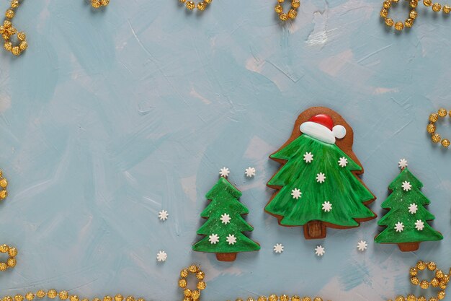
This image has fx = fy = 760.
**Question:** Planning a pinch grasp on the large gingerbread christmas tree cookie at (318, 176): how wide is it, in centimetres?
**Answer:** 8.3 centimetres

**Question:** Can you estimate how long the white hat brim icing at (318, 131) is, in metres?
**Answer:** 0.031 metres

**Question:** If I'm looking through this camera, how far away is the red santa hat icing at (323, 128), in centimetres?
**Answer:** 66.0 centimetres

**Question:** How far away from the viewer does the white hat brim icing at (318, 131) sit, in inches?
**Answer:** 26.0 inches

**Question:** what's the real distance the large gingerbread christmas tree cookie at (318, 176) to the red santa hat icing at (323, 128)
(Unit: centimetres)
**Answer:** 4.2 centimetres

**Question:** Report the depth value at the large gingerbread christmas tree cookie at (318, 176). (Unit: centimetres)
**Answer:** 66.3 centimetres

